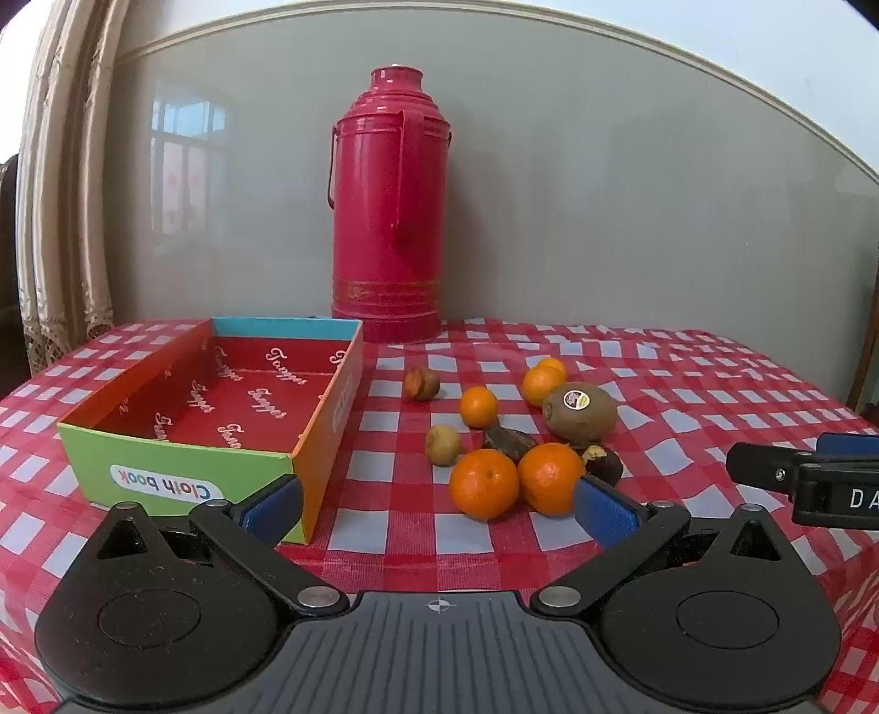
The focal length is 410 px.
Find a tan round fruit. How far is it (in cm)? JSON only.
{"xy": [440, 442], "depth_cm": 26.2}
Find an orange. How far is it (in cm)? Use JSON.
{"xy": [483, 481], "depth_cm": 20.8}
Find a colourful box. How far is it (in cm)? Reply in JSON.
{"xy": [242, 402], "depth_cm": 32.7}
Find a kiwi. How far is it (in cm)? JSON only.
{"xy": [578, 410], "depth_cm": 28.4}
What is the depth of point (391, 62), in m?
0.486
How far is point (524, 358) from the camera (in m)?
0.462
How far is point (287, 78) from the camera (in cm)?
48.3
